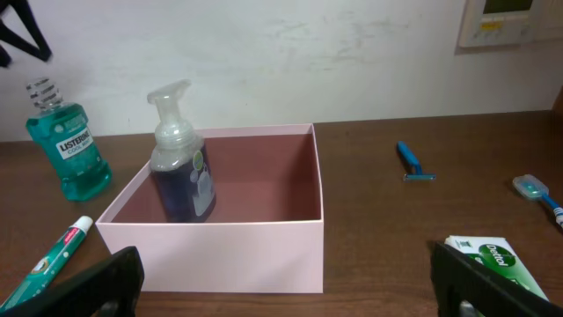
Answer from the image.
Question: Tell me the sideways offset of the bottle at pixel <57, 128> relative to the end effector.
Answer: 30.1 centimetres to the left

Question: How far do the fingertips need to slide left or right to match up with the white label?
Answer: 29.1 centimetres to the left

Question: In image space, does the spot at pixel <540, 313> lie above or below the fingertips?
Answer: below

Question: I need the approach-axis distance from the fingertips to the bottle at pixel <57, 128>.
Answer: about 29.0 centimetres

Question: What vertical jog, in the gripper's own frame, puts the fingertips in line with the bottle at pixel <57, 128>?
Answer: 5.1 centimetres down

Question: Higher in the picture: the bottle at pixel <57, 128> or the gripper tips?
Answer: the bottle at pixel <57, 128>

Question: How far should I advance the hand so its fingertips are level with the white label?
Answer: about 29.9 centimetres

